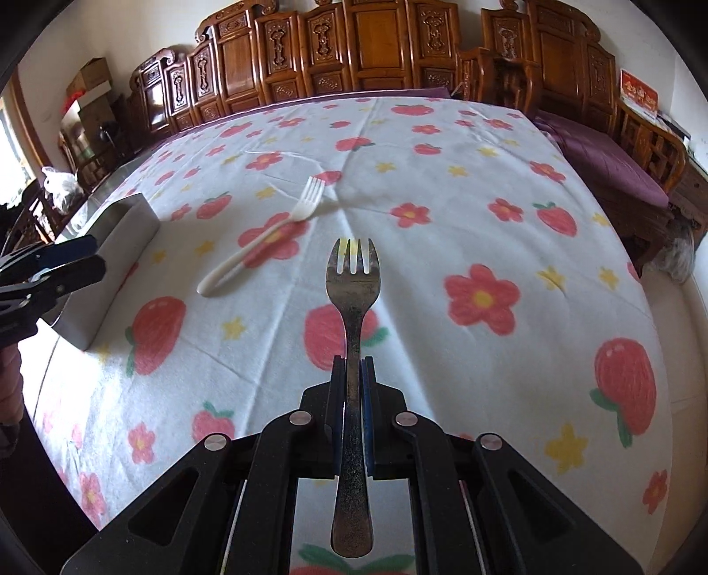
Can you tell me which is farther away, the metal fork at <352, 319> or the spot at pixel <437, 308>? The spot at pixel <437, 308> is deeper.
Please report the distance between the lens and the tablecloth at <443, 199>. Around 235 millimeters.
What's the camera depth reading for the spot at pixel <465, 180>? That's 251 millimeters.
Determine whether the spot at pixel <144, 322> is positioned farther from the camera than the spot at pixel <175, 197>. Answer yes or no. No.
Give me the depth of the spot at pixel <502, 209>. Roughly 220 millimeters.
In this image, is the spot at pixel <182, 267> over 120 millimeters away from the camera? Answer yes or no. Yes.
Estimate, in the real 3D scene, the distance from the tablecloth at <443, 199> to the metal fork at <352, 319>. About 171 millimeters.
